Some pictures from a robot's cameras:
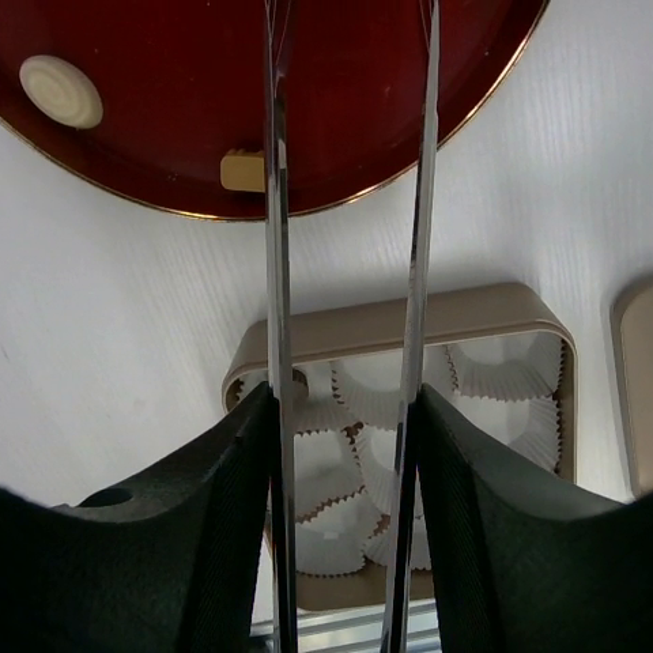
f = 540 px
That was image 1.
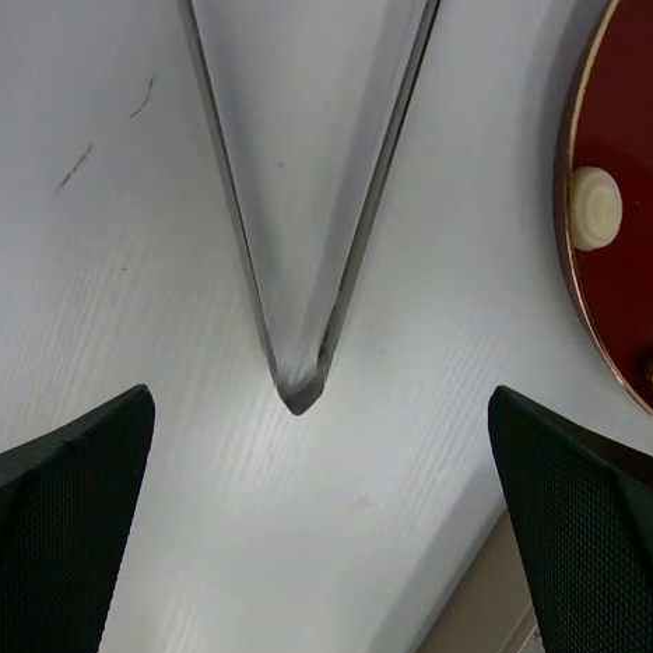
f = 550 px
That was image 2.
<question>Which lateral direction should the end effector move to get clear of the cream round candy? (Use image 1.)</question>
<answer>Right.</answer>
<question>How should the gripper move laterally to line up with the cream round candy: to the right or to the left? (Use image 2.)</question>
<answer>Right.</answer>
